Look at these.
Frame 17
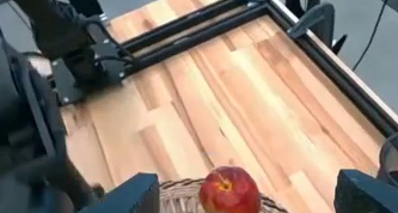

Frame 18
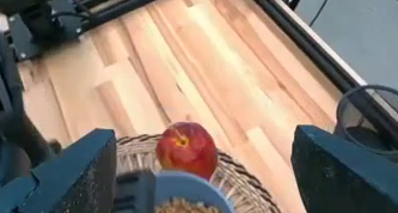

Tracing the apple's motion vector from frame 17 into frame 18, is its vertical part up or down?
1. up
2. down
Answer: 1.
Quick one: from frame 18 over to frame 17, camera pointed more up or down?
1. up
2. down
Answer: 1.
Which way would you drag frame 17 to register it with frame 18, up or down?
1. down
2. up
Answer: 2.
